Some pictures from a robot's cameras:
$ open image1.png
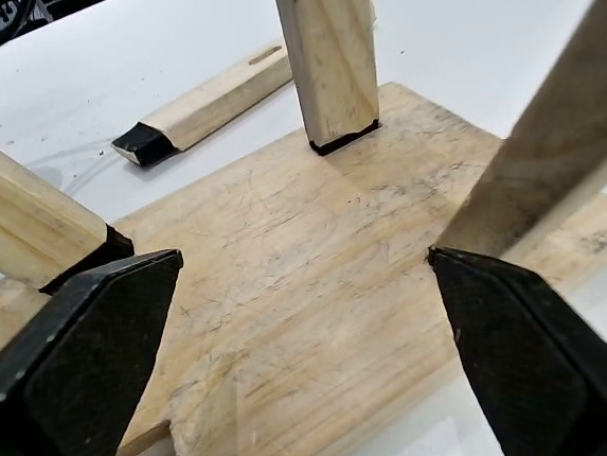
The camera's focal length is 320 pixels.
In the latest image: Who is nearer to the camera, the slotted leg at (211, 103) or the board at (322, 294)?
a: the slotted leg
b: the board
b
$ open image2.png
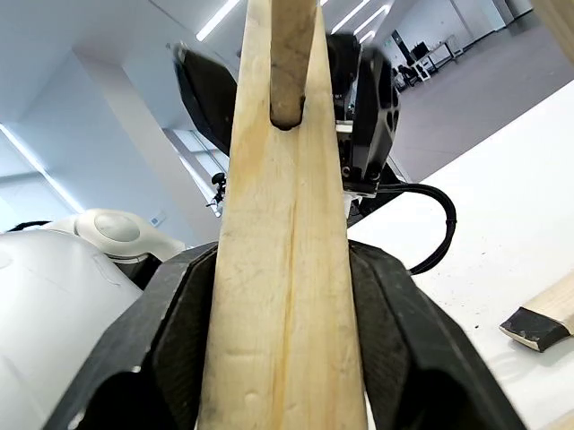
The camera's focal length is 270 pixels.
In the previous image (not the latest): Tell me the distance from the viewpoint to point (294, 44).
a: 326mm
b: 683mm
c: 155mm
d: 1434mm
c
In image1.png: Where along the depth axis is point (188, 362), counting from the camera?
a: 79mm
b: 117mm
b
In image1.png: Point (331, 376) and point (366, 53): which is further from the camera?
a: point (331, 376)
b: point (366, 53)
b
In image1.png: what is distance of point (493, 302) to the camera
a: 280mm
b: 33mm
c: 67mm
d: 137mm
c
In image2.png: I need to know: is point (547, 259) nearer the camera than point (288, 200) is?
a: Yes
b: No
b
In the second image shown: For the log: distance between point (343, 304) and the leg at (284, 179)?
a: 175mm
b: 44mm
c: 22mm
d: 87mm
b
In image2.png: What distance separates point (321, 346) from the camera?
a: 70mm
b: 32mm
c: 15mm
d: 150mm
a
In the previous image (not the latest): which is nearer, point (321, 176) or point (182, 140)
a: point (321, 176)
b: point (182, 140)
a
